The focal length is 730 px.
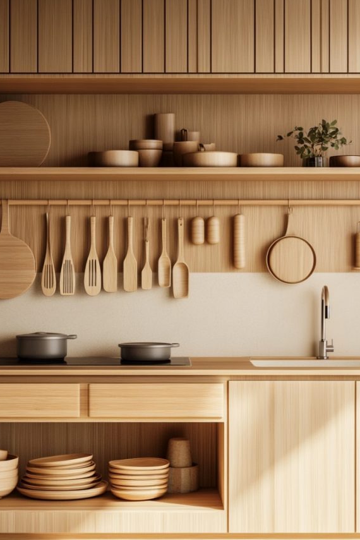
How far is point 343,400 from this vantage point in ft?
10.3

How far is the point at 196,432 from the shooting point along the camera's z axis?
364cm

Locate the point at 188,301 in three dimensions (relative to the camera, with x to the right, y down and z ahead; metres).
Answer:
(0.04, 0.16, 3.72)

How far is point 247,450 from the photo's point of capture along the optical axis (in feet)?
10.3

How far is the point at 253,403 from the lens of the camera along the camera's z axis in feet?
10.4

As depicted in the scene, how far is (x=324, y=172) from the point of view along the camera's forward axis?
3.38 m

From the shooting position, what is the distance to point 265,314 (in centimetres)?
372

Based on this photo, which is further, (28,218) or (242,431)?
(28,218)

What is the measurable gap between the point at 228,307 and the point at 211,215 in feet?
1.56

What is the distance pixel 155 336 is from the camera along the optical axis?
372 centimetres

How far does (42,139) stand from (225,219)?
1.00 meters

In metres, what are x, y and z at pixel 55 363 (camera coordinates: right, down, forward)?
(-0.57, 0.43, 3.34)

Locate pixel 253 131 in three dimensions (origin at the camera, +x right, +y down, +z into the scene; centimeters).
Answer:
(38, -71, 373)

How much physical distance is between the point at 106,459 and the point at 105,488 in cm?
27

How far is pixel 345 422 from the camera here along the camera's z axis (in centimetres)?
314

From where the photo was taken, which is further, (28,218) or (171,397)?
(28,218)

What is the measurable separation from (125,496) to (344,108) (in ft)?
7.20

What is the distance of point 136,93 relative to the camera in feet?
12.2

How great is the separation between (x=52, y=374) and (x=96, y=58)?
4.77 feet

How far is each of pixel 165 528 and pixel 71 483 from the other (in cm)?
48

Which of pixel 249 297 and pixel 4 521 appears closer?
pixel 4 521
